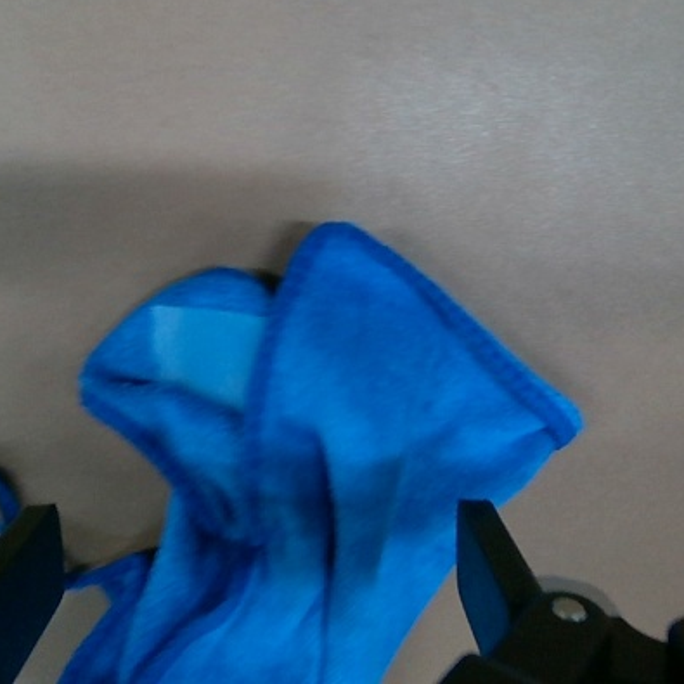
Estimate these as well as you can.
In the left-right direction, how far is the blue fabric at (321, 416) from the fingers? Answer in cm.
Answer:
right: 1.6 cm
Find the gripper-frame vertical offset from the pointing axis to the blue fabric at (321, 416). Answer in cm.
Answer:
up: 2.0 cm
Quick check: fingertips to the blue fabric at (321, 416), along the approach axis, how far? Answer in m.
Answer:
0.013 m
